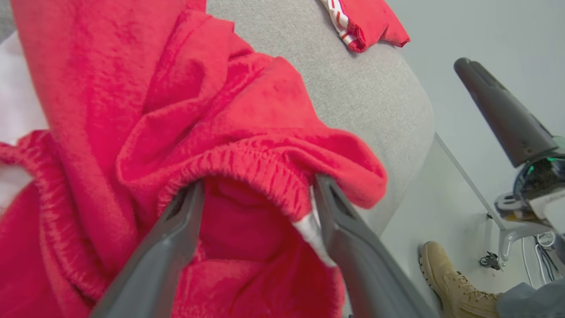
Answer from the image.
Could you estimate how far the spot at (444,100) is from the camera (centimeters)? 108.4cm
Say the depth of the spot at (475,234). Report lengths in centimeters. 112.0cm
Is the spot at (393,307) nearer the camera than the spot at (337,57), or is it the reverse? the spot at (393,307)
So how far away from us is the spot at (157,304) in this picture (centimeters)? 6.1cm
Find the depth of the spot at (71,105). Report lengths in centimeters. 9.5cm
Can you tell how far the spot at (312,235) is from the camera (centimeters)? 9.2cm
